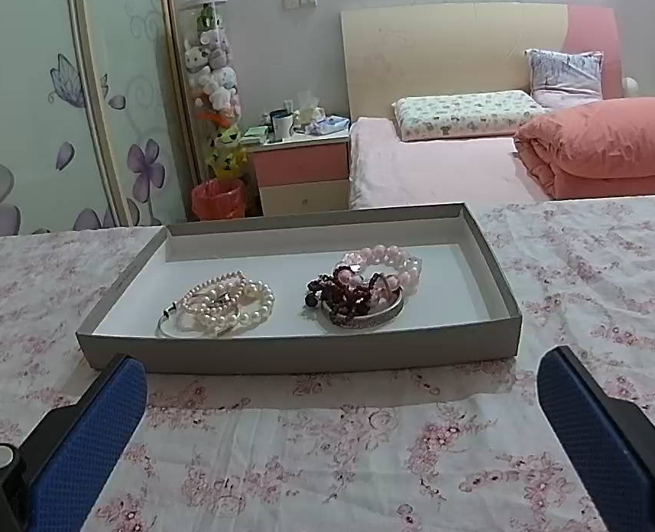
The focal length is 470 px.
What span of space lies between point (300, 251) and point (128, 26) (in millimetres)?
1817

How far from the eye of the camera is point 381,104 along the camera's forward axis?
2229 mm

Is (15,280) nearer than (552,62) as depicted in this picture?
Yes

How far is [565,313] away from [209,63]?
7.034 ft

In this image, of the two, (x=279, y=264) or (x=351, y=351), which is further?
(x=279, y=264)

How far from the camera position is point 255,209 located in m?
2.318

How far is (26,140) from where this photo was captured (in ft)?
3.878

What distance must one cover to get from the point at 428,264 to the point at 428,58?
200.0 cm

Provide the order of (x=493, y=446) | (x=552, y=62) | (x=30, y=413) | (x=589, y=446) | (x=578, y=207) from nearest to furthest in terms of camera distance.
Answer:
1. (x=589, y=446)
2. (x=493, y=446)
3. (x=30, y=413)
4. (x=578, y=207)
5. (x=552, y=62)

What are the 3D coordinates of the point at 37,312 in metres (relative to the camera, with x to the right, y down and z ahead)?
(-0.305, 0.056, 0.428)

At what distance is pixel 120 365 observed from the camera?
0.321 feet

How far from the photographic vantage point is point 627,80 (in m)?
2.034

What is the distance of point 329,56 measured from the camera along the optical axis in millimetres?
2204

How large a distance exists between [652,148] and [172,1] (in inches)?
89.68

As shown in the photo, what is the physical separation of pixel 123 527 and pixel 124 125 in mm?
1840

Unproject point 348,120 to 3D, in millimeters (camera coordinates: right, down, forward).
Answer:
(98, -702, 2205)

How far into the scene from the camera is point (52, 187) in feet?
4.342

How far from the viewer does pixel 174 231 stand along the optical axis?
50.5cm

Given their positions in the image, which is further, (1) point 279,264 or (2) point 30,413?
(1) point 279,264

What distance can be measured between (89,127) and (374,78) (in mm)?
1359

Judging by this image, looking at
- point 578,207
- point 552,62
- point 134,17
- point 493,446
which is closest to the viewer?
point 493,446

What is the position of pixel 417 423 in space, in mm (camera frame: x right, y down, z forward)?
(53, 96, 271)

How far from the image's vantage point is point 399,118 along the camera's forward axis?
1982 millimetres
